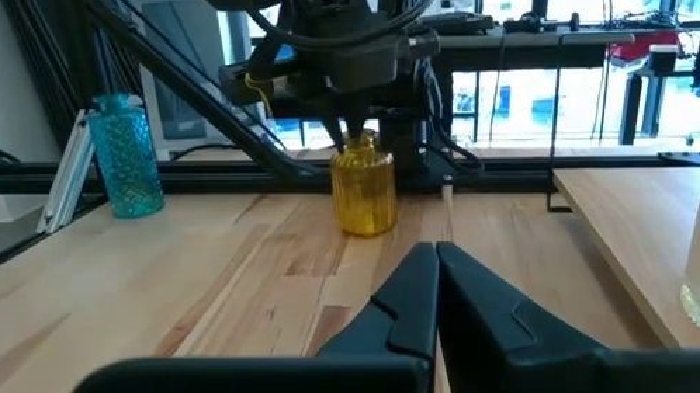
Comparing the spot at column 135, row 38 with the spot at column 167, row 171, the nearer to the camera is the spot at column 135, row 38.
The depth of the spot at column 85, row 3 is 517 millimeters.
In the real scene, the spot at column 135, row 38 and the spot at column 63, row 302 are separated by 302 millimeters, point to point.
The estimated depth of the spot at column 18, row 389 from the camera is 299 millimeters.
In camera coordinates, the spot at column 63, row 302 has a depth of 384 millimeters.
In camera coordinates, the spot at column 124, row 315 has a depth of 362 millimeters.
